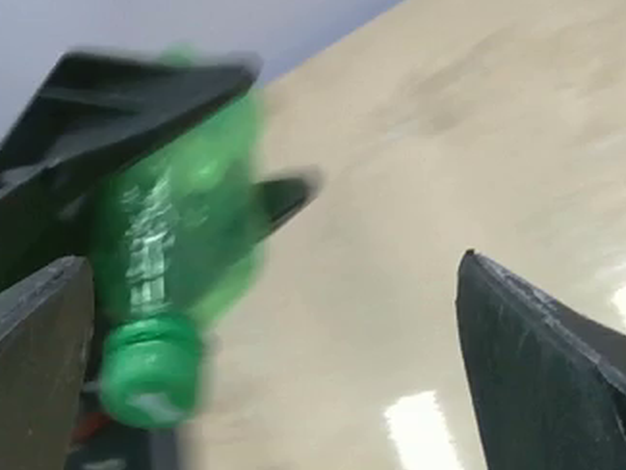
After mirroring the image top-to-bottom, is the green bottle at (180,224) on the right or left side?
Left
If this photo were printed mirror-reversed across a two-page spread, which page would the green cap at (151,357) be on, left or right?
Right
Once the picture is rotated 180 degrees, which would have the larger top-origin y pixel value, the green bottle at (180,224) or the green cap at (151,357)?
The green bottle
